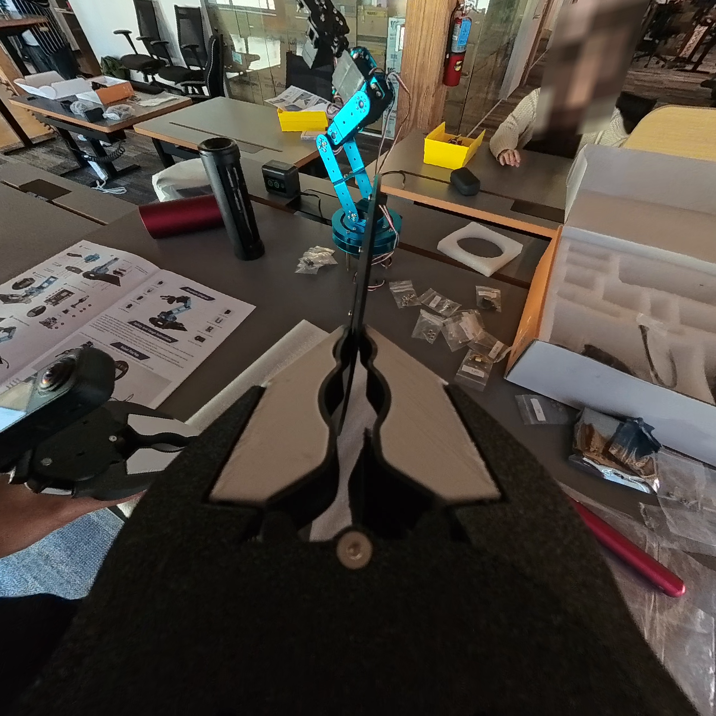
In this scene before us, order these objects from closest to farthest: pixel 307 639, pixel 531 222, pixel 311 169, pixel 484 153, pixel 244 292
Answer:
pixel 307 639, pixel 244 292, pixel 531 222, pixel 484 153, pixel 311 169

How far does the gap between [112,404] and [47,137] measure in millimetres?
5564

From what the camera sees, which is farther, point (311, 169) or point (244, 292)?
point (311, 169)

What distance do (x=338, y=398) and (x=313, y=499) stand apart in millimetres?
41

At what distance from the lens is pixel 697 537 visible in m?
0.299

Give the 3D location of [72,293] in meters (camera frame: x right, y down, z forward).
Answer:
(-0.465, -0.105, 0.489)

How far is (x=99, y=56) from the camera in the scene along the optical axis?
16.012 feet

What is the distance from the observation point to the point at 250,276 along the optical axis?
538 millimetres

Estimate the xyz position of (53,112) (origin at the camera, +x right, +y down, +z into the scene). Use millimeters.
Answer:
(-2210, -1785, 2180)

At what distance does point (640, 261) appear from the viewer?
46.8 centimetres

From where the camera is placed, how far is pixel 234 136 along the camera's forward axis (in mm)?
1781

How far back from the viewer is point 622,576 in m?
0.284

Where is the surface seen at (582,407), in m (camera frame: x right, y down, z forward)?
(0.285, 0.063, 0.381)

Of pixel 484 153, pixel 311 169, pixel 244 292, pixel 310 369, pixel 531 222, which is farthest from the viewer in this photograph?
pixel 311 169

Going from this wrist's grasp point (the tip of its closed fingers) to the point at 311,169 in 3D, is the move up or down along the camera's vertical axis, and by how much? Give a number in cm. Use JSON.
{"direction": "up", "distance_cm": 109.3}

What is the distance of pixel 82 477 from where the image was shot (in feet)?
0.741

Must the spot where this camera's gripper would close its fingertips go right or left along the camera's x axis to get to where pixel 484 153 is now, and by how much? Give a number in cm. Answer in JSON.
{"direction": "right", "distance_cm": 65.3}

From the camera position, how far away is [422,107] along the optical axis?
7.160 feet

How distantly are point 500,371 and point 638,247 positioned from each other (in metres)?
0.307

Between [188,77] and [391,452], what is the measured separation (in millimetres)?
5817

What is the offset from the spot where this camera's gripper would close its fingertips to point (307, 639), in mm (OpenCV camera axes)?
(-6, 54, -110)

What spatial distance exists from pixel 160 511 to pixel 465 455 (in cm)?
6.8

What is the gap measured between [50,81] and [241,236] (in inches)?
125.71

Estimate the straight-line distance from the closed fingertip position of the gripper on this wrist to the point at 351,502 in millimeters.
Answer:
235

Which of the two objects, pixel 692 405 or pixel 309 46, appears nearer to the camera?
pixel 692 405

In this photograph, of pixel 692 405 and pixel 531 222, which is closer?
pixel 692 405

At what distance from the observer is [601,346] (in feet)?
1.311
